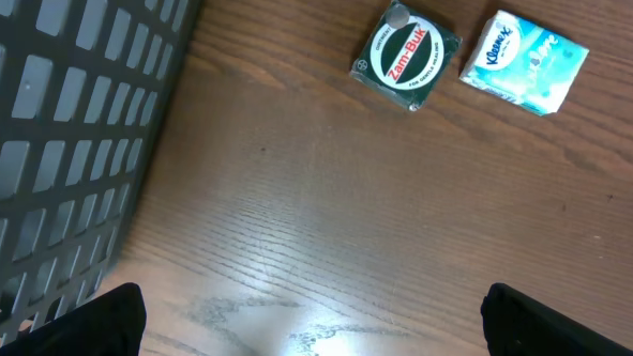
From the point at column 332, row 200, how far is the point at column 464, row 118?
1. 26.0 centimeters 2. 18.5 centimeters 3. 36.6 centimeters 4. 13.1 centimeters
4
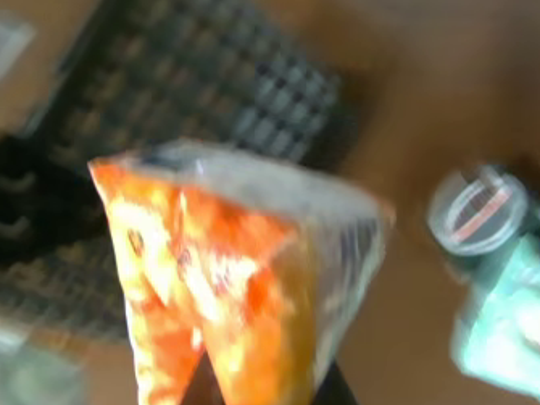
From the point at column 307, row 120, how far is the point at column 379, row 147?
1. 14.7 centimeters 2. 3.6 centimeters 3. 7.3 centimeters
3
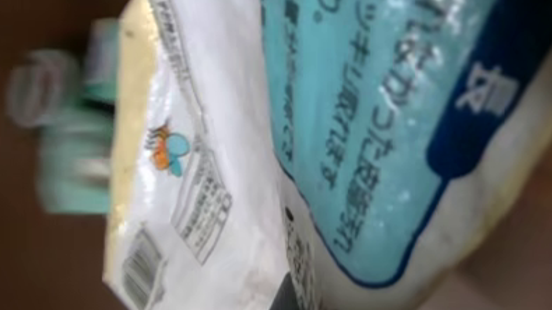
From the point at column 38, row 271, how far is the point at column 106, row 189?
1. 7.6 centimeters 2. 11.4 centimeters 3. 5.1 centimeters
2
